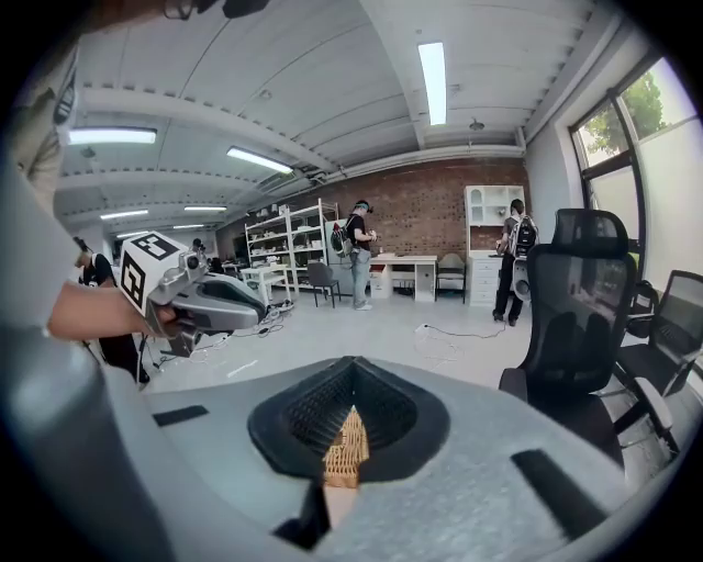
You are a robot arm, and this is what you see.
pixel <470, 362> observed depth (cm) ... 119.0
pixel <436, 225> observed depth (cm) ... 282.9
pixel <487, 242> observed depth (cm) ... 246.4
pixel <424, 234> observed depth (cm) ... 296.2
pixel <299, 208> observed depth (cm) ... 411.1
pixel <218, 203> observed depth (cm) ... 421.1
